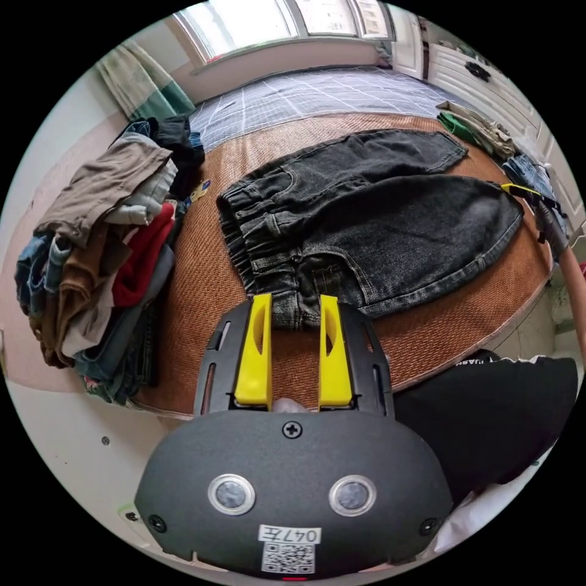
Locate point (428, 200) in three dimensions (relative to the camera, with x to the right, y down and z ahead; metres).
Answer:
(0.451, -0.329, 0.420)

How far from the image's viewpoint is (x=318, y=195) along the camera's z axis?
0.504 meters

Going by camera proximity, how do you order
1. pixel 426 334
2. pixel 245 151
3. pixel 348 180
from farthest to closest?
pixel 245 151
pixel 348 180
pixel 426 334

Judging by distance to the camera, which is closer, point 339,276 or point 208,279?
point 339,276

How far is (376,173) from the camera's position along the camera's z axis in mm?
454

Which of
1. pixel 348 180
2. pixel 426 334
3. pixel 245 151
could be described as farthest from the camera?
pixel 245 151

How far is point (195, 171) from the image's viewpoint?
2.489ft

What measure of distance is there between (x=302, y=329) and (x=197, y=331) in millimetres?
340

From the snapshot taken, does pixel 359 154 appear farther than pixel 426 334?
Yes

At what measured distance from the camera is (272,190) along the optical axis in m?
0.548

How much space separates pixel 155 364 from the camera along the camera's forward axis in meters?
0.494

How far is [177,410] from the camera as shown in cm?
45.3

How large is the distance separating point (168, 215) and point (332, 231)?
0.603 metres

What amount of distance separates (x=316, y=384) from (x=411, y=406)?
0.278 metres

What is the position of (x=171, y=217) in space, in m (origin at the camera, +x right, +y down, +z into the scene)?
(-0.487, -0.317, 0.526)

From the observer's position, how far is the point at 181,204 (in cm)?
64.2

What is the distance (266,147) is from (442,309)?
1.099 metres

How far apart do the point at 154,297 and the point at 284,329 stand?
1.536 ft

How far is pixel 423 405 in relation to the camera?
0.327m

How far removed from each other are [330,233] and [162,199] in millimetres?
514

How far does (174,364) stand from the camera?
19.27 inches

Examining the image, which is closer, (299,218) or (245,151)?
(299,218)

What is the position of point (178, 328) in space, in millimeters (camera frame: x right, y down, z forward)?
(-406, 105, 512)
